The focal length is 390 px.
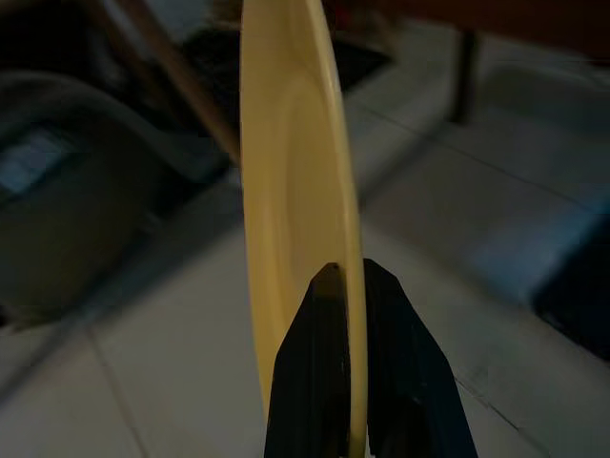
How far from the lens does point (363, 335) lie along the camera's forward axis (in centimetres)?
6.7

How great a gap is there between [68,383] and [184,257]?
0.354m

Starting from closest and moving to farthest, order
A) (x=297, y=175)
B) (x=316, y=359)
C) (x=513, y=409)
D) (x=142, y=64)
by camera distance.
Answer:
(x=316, y=359)
(x=297, y=175)
(x=513, y=409)
(x=142, y=64)

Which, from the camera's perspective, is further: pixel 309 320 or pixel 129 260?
pixel 129 260

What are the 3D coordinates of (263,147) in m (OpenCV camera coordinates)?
(-0.022, -0.038, 0.197)

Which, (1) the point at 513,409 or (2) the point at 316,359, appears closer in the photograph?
(2) the point at 316,359

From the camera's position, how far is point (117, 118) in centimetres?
83.7

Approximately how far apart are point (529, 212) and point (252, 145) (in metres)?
0.866

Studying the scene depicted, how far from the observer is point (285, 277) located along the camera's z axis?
0.193m

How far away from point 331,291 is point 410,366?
24 millimetres

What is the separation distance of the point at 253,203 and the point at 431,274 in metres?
0.693

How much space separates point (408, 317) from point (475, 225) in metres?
0.880

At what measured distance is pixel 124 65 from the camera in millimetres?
878

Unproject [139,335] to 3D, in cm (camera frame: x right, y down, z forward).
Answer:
(-36.3, 24.6, 83.4)

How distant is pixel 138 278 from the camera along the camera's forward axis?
0.938m

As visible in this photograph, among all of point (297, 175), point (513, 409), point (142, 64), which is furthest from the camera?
point (142, 64)

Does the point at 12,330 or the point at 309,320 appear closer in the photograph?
the point at 309,320

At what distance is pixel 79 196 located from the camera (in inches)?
33.11

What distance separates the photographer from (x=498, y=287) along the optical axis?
0.791m

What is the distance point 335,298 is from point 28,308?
1.015 m

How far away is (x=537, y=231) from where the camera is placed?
85.0 centimetres

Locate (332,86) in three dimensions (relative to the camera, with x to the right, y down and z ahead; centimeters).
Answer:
(0.5, -2.5, 7.2)

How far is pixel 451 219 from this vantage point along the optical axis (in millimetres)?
901
